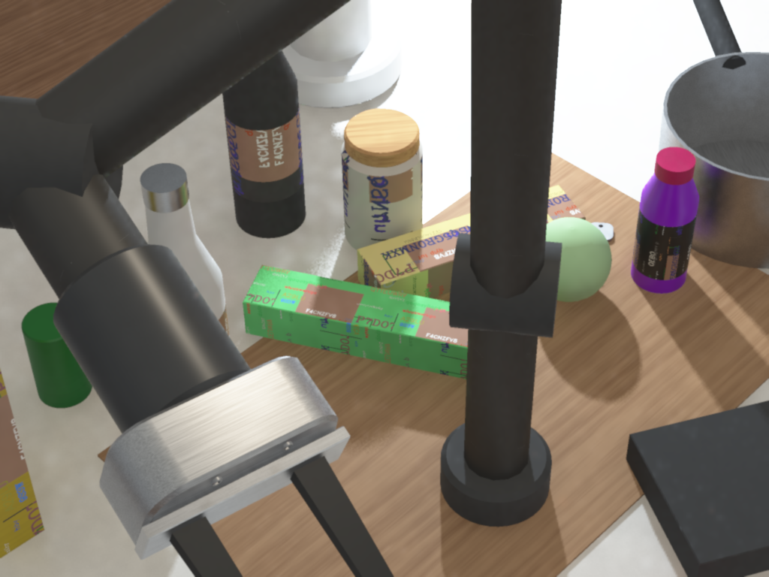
The jar at column 381, row 176 and the box at column 355, row 321 sit about five inches from each other.
From the viewpoint of this photo, the bottle at column 666, row 223 is forty-seven inches away.
From the viewpoint of this photo, the cylinder at column 52, row 361 is forty-five inches away.
The image puts the box at column 355, row 321 at a depth of forty-six inches.
